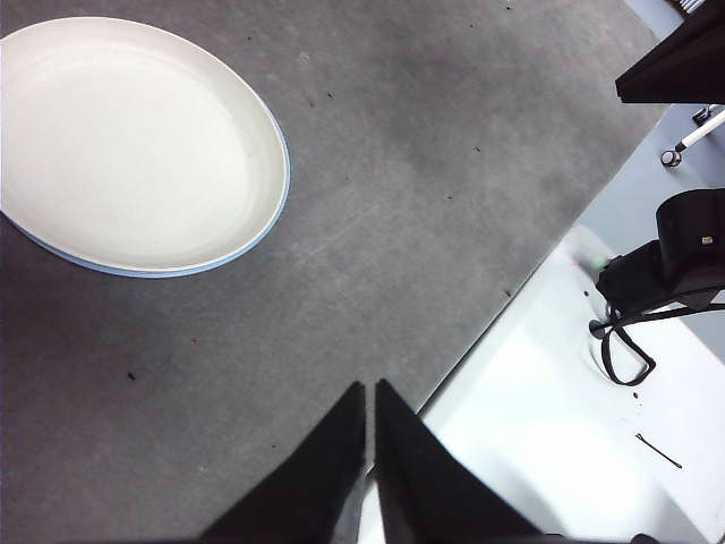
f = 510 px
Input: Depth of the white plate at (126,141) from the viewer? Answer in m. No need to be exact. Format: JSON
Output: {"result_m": 0.37}
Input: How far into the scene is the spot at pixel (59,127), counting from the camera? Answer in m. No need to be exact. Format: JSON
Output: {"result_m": 0.35}
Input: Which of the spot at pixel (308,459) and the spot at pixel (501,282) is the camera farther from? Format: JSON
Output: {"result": "spot at pixel (501,282)"}
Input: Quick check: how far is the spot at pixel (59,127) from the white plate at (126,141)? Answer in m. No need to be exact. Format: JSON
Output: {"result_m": 0.04}
